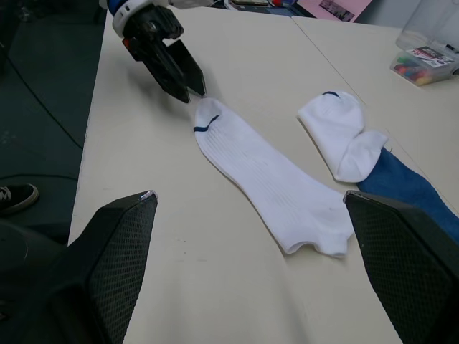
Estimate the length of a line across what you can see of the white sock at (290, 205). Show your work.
True size: about 19.1 cm
Endpoints: (195, 133), (347, 249)
Apparent size = sqrt((347 - 195)^2 + (249 - 133)^2) = 191 px
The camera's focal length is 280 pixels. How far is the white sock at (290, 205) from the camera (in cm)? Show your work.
Distance = focal length * true size / apparent size = 280 * 19.1 / 191 = 28.0 cm
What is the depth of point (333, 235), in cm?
25.0
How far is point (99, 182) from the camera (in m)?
0.25
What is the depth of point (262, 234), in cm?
24.3
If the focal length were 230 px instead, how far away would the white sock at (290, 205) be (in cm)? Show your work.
Distance = focal length * true size / apparent size = 230 * 19.1 / 191 = 23.0 cm
